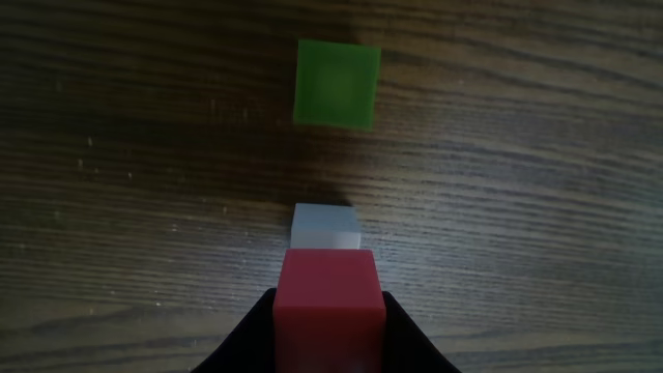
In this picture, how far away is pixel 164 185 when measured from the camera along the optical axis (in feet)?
0.473

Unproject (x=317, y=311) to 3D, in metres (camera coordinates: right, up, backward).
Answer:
(-0.001, -0.028, -0.077)

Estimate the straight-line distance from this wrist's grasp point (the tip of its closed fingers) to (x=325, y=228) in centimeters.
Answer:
3.4

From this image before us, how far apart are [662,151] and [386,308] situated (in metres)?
0.153

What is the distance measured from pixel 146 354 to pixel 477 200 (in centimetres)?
18.0

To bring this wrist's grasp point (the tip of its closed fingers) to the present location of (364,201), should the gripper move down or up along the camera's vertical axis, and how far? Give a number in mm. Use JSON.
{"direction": "up", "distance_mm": 29}

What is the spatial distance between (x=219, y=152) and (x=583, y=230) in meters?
0.170

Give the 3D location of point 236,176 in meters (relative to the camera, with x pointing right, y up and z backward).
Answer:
(-0.037, 0.005, -0.144)

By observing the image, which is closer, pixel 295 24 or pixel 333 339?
pixel 333 339

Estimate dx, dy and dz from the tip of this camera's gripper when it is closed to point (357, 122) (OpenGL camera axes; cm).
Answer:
(1.1, 5.7, -1.6)

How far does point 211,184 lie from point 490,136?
12.0 centimetres

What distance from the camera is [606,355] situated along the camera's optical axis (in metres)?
0.180

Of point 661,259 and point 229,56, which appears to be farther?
point 661,259

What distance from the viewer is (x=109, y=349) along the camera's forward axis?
0.557 feet

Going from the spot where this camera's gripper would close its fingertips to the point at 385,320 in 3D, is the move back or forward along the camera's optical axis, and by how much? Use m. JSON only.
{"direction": "back", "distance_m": 0.018}

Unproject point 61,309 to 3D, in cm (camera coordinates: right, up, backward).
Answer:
(-12.8, -5.9, -16.2)

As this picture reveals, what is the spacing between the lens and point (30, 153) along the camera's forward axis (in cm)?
13.9

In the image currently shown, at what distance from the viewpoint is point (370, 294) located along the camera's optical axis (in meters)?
0.082

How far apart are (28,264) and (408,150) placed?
180 millimetres

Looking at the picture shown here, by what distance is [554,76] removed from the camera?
5.29 inches

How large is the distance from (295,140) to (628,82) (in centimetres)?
13.8

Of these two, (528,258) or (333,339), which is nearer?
(333,339)

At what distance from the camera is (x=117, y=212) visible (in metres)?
0.147

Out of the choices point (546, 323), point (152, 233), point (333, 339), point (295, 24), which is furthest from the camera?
point (546, 323)

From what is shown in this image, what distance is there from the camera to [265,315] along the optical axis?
0.277ft

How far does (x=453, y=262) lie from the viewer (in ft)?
0.524

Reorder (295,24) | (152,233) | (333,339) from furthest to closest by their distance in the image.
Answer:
(152,233)
(295,24)
(333,339)
